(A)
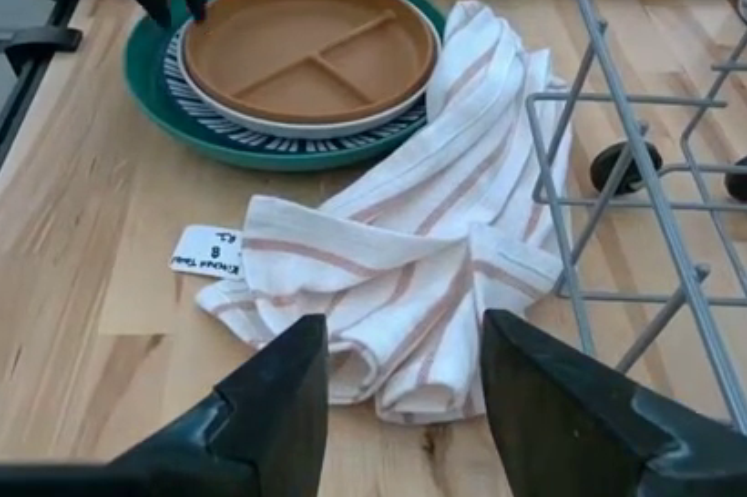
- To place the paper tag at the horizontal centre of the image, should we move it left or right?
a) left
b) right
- b
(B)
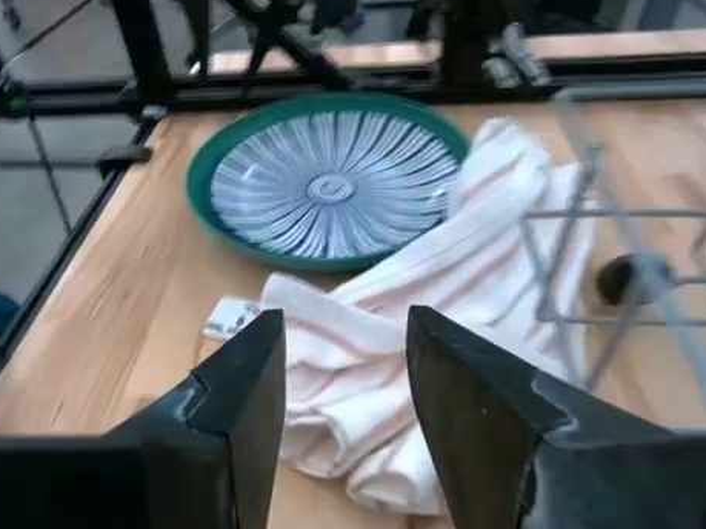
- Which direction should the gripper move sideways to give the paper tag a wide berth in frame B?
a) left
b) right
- b
